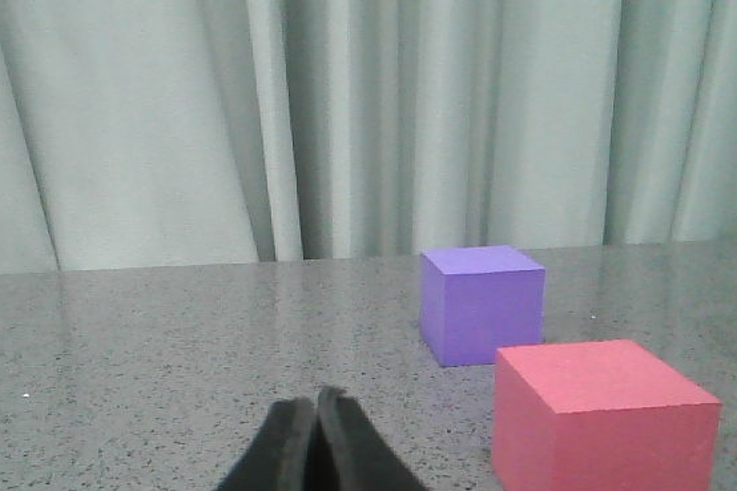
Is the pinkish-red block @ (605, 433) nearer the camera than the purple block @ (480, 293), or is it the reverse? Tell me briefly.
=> Closer: the pinkish-red block
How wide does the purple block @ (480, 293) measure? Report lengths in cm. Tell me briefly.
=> About 7.6 cm across.
